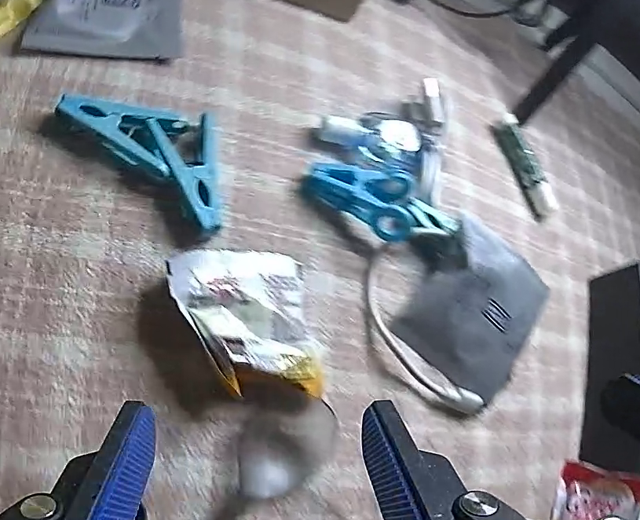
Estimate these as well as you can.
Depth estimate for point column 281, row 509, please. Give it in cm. 15.3 cm
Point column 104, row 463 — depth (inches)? 3.1 in
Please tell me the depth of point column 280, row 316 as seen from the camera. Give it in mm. 160 mm
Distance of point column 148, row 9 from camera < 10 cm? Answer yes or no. no
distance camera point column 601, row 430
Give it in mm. 241 mm
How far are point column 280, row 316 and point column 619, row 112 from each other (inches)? 18.7 in
